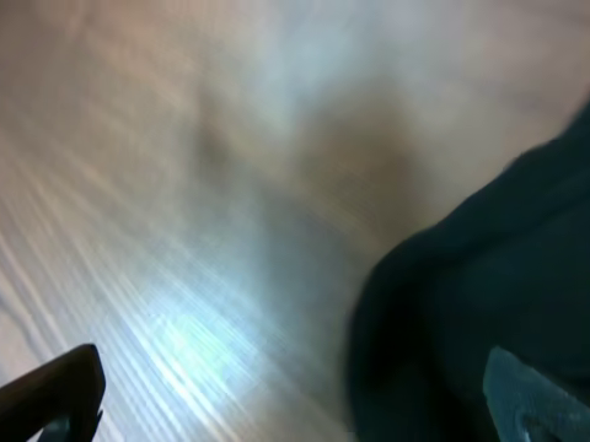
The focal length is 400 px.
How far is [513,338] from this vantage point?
0.178 m

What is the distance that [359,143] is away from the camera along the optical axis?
221mm

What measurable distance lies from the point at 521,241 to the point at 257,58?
0.622 ft

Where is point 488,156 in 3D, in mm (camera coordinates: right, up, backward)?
(94, 31, -191)

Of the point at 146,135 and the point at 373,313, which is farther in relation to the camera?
the point at 146,135

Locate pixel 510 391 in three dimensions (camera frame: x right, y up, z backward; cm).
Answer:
(4.6, -3.6, -8.3)

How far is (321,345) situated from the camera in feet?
0.710

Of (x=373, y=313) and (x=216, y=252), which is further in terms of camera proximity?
(x=216, y=252)

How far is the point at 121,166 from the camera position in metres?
0.302

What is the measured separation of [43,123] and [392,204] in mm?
318

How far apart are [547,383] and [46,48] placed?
0.444 m

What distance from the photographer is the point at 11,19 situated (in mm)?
399

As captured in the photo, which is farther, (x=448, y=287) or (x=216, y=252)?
(x=216, y=252)

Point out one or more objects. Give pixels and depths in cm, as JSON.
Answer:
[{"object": "black fabric", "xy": [552, 246], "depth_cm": 17.6}]

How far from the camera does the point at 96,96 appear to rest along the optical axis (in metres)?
0.325

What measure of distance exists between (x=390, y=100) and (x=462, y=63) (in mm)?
40

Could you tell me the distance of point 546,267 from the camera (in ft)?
0.576

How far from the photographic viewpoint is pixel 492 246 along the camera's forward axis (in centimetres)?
18.6
